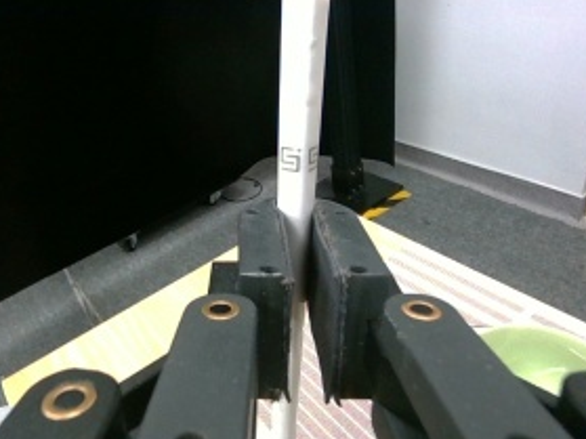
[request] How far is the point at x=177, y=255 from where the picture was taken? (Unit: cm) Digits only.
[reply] 163.7
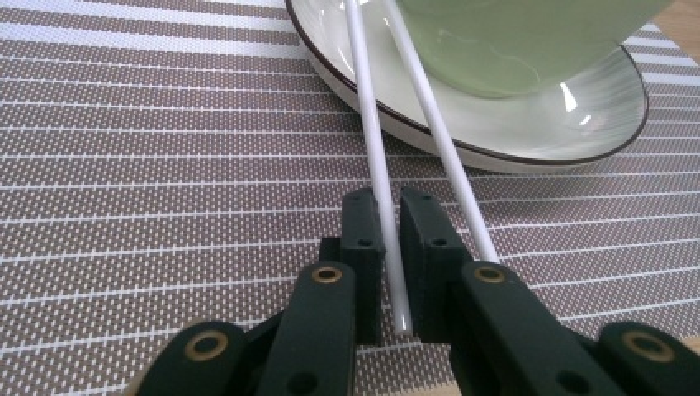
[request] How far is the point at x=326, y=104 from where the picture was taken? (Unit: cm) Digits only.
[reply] 16.4
